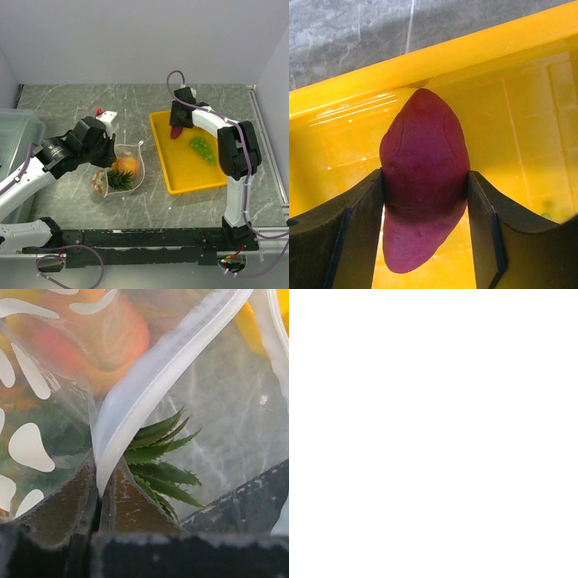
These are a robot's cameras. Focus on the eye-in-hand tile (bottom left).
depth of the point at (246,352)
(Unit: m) Roughly 0.397 m.
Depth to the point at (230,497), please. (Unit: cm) Close to 42.1 cm.
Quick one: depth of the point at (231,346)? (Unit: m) I'd estimate 0.391 m.
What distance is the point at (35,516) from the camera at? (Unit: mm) Estimated at 84 mm.
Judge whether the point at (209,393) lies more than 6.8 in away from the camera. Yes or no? Yes
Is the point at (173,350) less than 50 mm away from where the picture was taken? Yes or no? No
